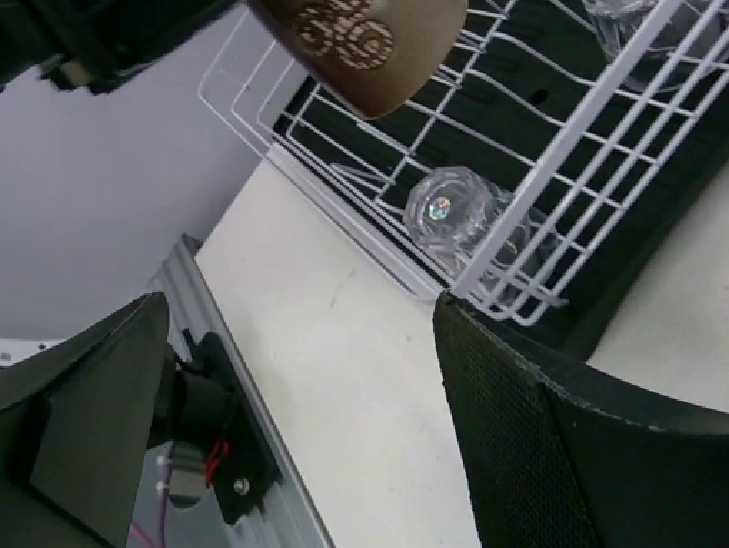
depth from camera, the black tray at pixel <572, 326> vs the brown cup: farther
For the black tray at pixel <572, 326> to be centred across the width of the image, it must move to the left.
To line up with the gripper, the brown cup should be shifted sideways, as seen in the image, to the left.
